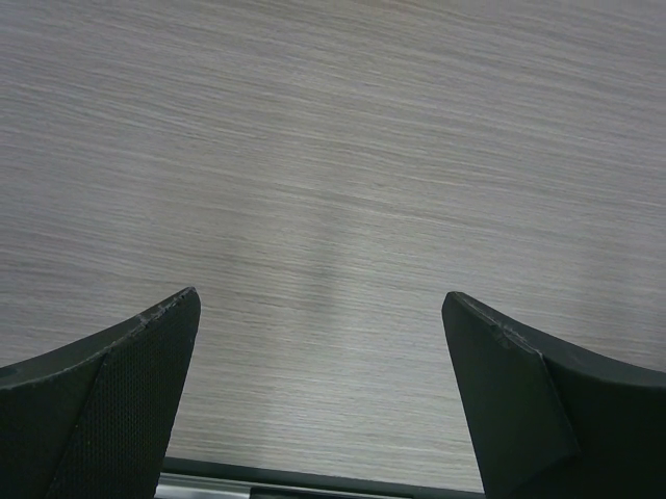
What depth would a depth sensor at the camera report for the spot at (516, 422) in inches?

approximately 3.8 inches

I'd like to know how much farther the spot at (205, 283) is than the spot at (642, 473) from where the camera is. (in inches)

approximately 10.6 inches

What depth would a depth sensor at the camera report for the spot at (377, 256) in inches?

approximately 13.8 inches

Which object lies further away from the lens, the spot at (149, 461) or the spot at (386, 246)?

the spot at (386, 246)

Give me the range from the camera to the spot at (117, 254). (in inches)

approximately 12.8 inches

